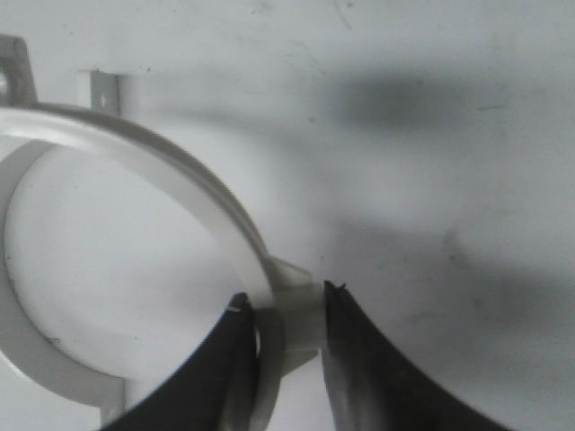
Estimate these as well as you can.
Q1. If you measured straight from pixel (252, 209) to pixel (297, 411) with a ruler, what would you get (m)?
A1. Around 0.087 m.

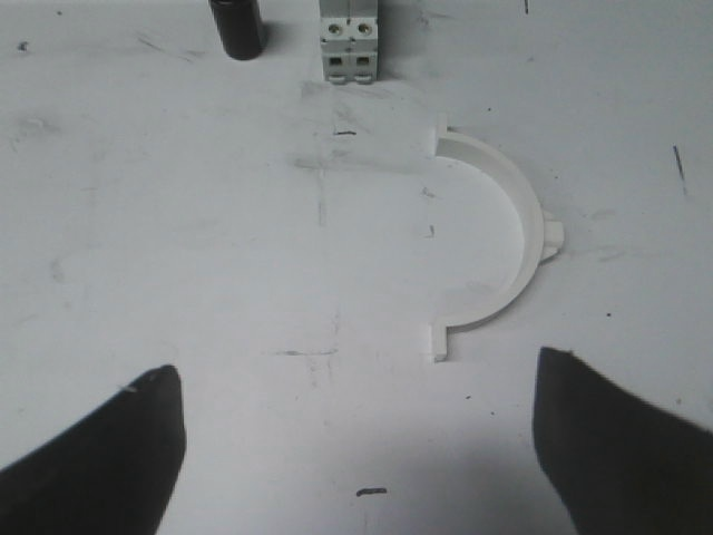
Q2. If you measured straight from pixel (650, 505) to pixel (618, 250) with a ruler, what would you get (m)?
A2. Around 0.275 m.

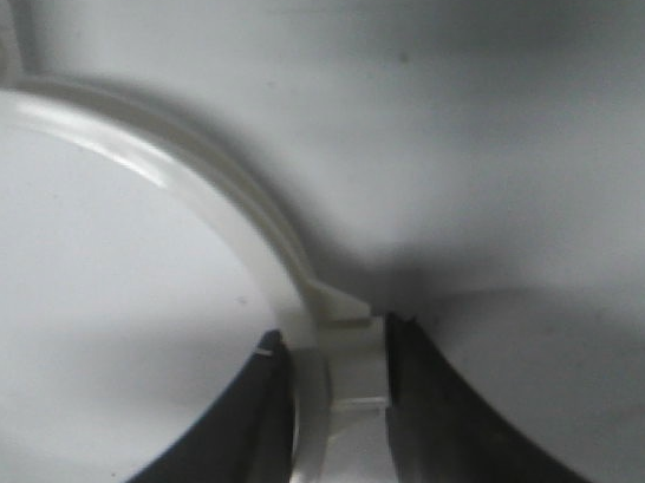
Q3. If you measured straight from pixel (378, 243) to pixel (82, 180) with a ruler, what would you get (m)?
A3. Around 0.063 m.

